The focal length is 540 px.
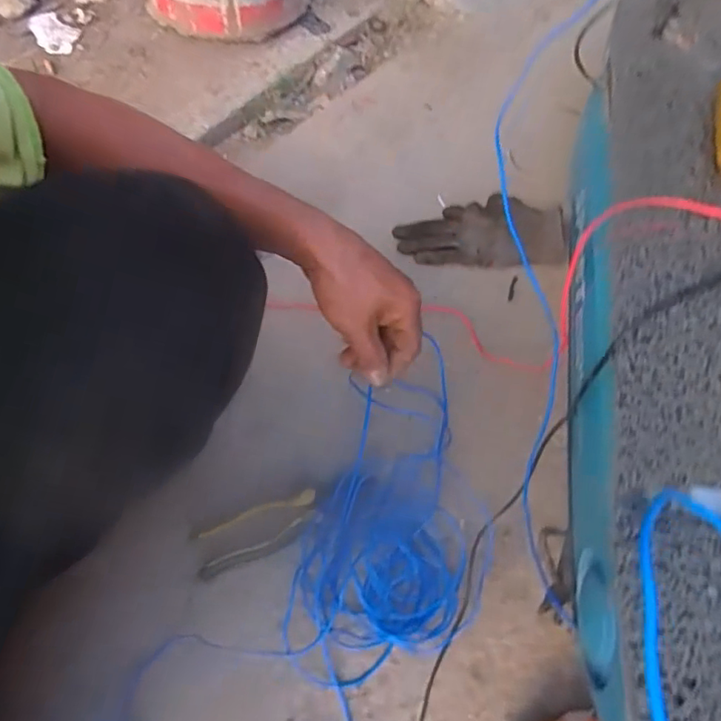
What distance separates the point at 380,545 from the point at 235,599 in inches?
5.97

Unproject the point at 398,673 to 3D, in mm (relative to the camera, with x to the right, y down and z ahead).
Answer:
(36, 296, 518)

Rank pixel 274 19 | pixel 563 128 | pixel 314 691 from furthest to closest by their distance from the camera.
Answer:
pixel 274 19 → pixel 563 128 → pixel 314 691

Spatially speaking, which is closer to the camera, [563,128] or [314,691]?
[314,691]

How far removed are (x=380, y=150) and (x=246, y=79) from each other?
26.5cm

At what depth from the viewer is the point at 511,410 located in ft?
2.055

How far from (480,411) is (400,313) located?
9.84 inches

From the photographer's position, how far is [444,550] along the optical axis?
554mm

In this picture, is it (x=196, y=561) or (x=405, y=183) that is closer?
(x=196, y=561)

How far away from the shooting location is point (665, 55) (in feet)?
1.287

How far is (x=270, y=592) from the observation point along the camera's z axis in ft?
1.770

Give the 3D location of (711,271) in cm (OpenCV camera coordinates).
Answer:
(19.1, -4.9, 30.0)

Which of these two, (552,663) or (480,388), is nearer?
(552,663)

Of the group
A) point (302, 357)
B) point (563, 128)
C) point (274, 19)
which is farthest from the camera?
point (274, 19)

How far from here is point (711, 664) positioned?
20.8 cm

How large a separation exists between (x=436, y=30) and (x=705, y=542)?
95.4 cm

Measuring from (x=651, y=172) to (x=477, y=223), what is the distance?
1.135 ft

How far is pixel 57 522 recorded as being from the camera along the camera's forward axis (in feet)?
1.247

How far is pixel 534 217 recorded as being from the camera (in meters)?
0.704

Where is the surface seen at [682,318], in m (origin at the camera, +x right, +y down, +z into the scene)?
(0.171, -0.022, 0.292)

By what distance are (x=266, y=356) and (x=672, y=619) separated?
48.6cm

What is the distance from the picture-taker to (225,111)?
33.95 inches

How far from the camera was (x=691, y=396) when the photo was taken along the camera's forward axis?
26.8 cm
